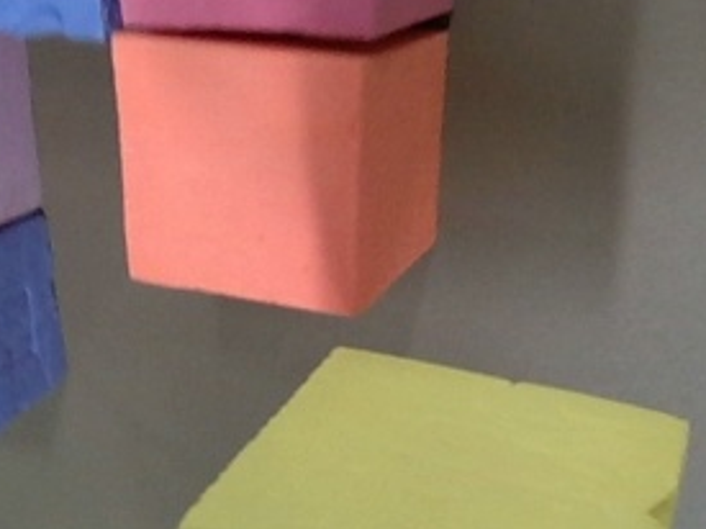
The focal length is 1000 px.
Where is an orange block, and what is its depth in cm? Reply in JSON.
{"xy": [278, 160], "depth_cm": 22.1}
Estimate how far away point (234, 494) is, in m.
0.133
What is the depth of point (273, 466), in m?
0.140
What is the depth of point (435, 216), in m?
0.280
